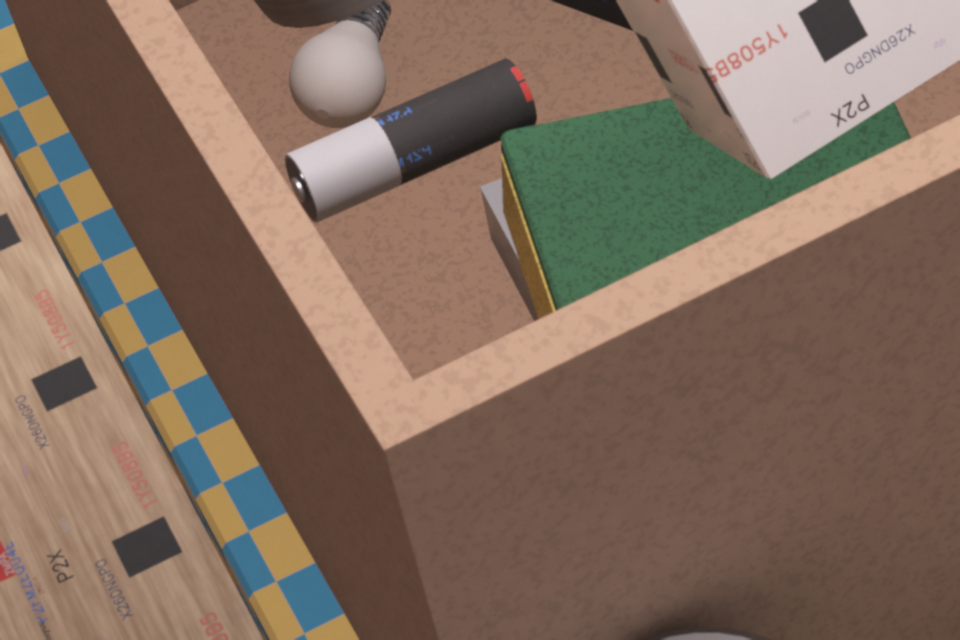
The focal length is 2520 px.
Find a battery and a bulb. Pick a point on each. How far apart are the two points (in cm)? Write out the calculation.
Battery: at (410, 140), depth ≈ 70.0 cm
Bulb: at (342, 70), depth ≈ 85.6 cm
Offset in the image plane ≈ 4.4 cm
Depth offset = 85.6 − 70.0 = 15.6 cm
Distance = √(offset in the image plane² + depth offset²) = √(4.4² + 15.6²) = 16.2 cm
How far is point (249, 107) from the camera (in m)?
0.89
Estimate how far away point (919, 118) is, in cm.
84.6
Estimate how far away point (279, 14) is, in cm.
81.5
